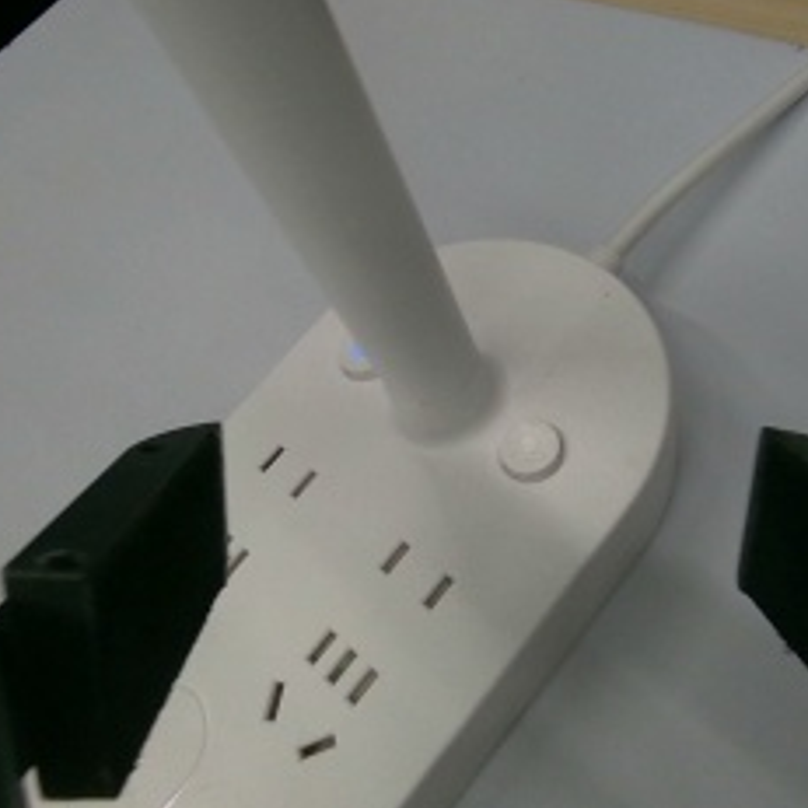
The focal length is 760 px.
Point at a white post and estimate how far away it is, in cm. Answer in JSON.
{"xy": [257, 50], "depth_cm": 9.6}
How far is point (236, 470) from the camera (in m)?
0.191
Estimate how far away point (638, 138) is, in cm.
24.3
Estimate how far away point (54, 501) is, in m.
0.249
